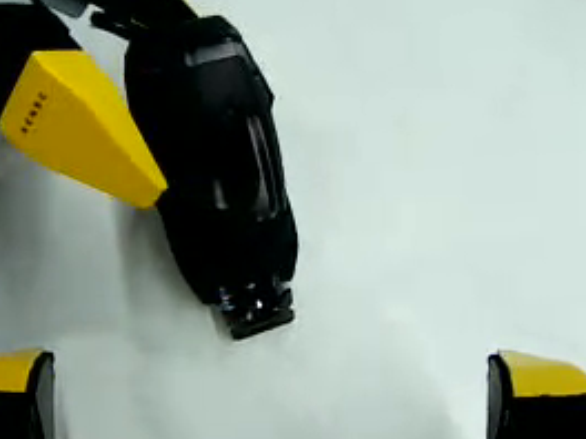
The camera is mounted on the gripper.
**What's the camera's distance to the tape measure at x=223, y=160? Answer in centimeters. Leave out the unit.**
14.1

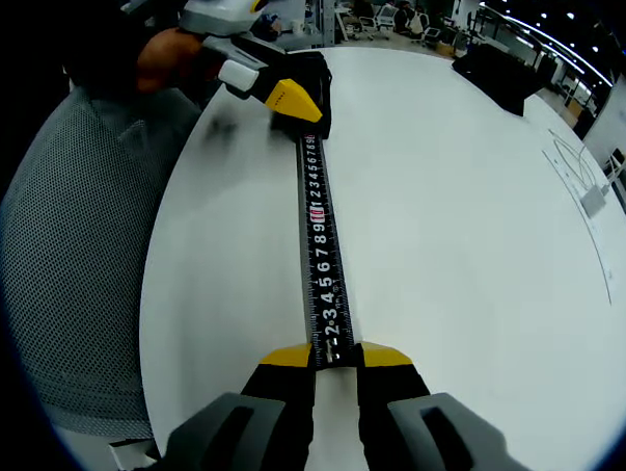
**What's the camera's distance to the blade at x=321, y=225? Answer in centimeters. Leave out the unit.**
15.0

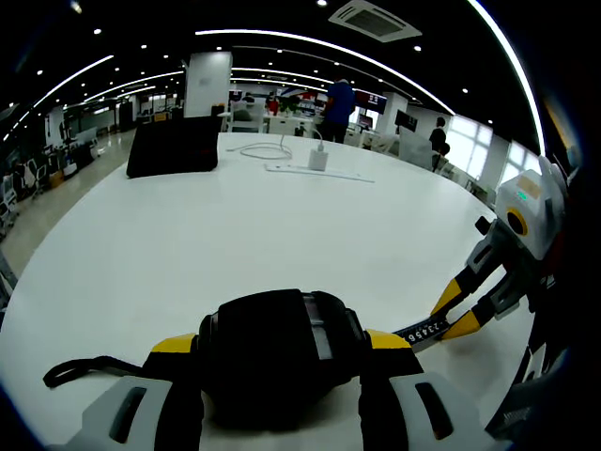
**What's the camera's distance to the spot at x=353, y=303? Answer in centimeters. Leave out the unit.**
17.9

